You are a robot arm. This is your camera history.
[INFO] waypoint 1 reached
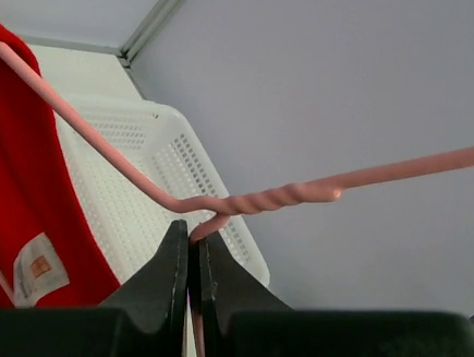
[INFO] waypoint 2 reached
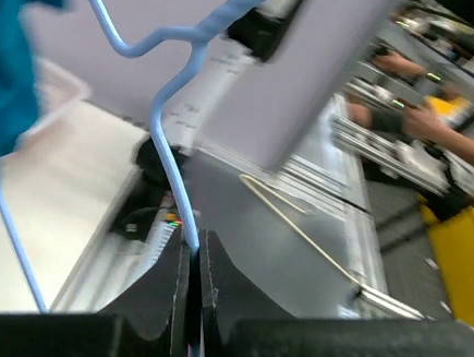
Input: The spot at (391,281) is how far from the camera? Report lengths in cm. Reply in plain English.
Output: It's about 242.9 cm away.
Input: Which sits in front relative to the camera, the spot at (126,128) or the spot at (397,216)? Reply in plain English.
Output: That would be the spot at (126,128).
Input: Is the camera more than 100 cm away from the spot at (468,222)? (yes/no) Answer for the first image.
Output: No
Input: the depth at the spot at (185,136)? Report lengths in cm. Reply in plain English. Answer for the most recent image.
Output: About 67.0 cm from the camera.
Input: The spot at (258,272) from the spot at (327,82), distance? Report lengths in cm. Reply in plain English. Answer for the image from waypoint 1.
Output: It comes to 35.3 cm.
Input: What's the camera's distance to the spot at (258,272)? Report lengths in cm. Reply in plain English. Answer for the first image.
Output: Around 66.1 cm.
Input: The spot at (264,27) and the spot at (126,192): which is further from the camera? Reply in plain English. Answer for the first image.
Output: Farther: the spot at (264,27)
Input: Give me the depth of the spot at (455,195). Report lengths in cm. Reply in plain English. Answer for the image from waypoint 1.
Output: Around 68.6 cm.
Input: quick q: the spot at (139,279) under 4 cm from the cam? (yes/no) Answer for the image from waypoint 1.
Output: No
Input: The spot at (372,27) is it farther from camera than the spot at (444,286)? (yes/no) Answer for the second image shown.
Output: No
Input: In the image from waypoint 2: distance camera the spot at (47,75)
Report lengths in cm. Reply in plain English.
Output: It's about 80.0 cm away.
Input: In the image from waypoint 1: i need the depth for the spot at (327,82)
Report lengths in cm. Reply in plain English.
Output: 76.4 cm from the camera.
